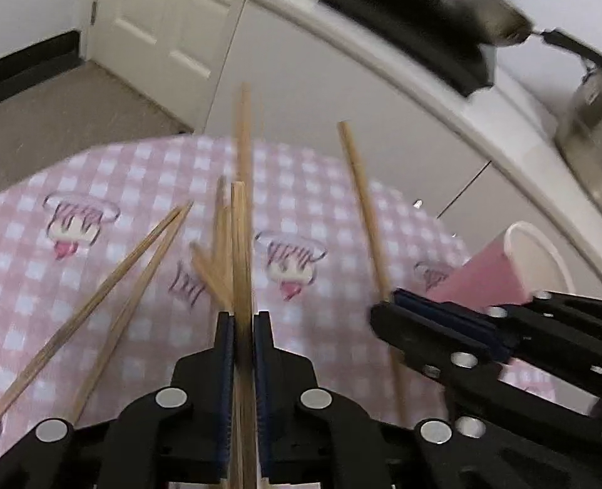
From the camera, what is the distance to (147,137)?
3.970 ft

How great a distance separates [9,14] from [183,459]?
155.3cm

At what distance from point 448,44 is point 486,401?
0.495 meters

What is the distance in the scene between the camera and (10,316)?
0.561 feet

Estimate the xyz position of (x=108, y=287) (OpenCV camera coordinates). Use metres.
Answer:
(-0.111, 0.027, 0.206)

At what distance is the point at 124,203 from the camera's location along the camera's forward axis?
24.4 cm

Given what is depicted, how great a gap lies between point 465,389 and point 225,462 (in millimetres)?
78

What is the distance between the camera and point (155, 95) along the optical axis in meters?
1.297

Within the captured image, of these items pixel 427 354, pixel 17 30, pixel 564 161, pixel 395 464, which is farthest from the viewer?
pixel 17 30

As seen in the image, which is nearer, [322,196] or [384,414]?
[384,414]

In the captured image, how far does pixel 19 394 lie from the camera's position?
15.1 cm

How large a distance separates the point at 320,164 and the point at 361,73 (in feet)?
0.543

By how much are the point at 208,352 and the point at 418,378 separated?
211 mm

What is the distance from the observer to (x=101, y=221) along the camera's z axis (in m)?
0.230

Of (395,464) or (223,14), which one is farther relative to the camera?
(223,14)

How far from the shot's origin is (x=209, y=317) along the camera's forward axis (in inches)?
8.90

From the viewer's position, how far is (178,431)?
0.233ft

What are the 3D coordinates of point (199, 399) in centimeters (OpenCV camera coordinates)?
(-2.2, 3.5, 8.0)

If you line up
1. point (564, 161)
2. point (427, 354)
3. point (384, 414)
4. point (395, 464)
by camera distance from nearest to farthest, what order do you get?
point (395, 464), point (427, 354), point (384, 414), point (564, 161)

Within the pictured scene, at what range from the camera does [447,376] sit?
11.8cm

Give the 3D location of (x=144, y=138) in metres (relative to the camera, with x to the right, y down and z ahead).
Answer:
(-0.524, -0.362, 1.205)

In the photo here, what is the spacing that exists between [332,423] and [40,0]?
1608mm

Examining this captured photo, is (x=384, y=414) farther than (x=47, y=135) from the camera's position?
No
